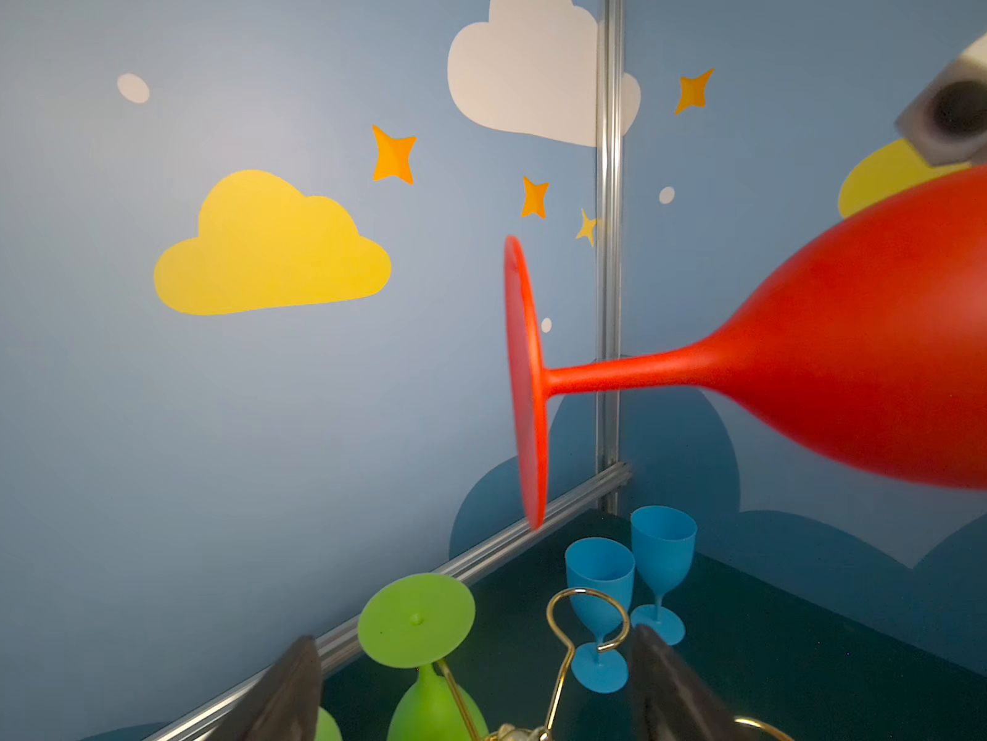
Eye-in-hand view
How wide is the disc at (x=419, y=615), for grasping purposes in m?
0.074 meters
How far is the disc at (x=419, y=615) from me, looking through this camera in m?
0.270 meters
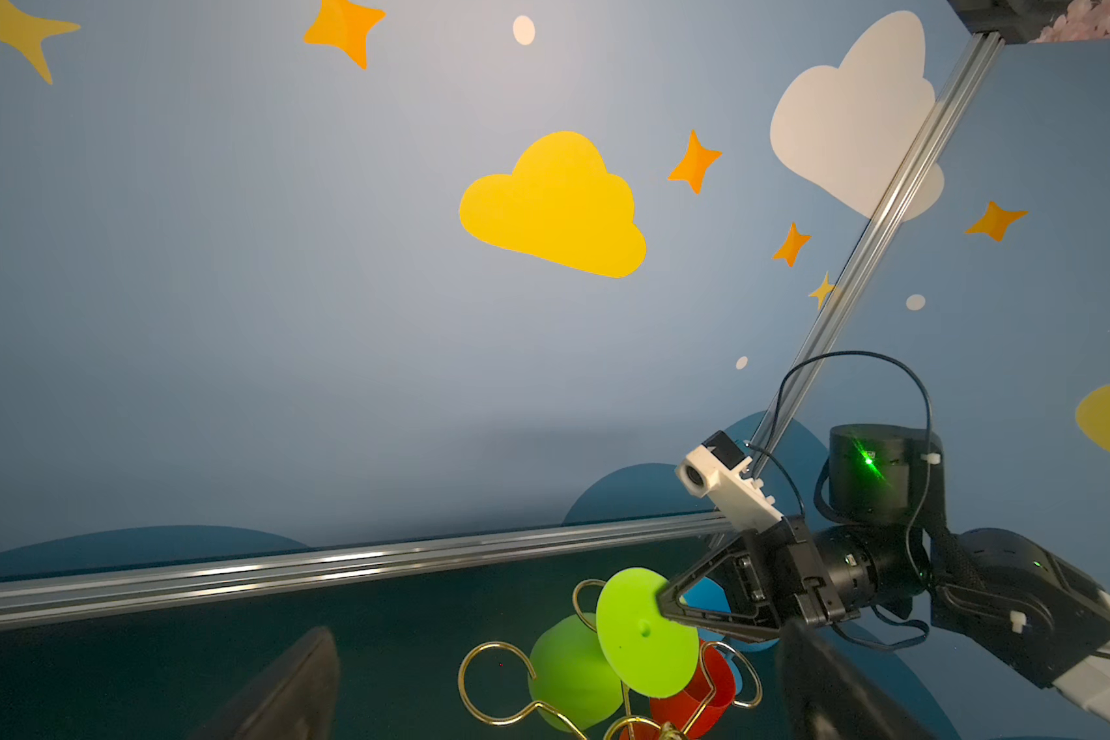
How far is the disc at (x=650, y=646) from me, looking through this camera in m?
0.299 meters
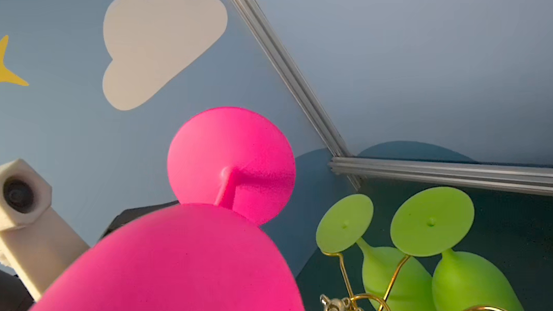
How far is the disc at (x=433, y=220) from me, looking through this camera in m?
0.317 meters
